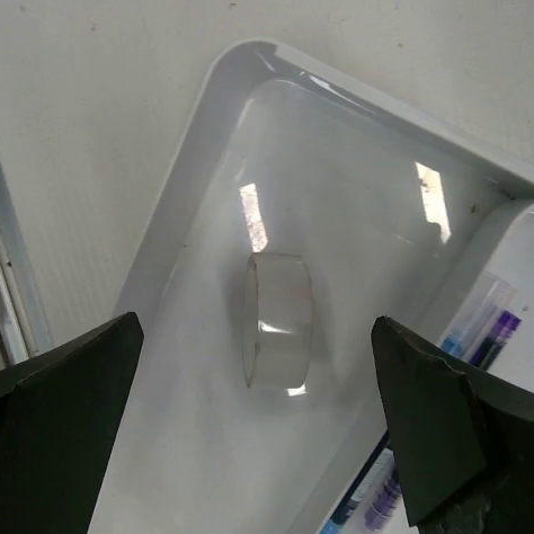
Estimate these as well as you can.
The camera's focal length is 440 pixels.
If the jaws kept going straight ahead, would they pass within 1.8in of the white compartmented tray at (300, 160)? Yep
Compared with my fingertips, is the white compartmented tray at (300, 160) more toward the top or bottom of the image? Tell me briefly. The white compartmented tray at (300, 160) is nearer the top of the image than the fingertips.
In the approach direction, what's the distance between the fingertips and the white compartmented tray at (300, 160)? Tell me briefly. The white compartmented tray at (300, 160) is 2.9in ahead.
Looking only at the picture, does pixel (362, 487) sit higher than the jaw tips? Nope.
